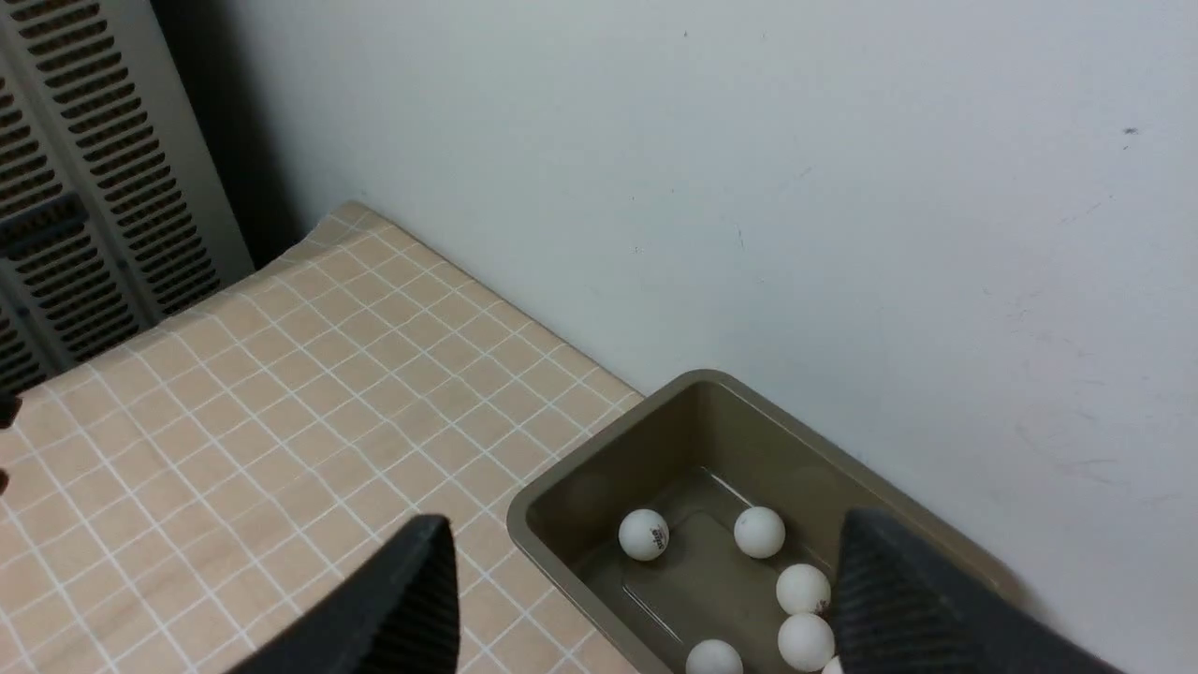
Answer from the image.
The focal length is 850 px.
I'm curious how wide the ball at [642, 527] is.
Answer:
0.039 m
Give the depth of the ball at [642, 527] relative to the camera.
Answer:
0.664 m
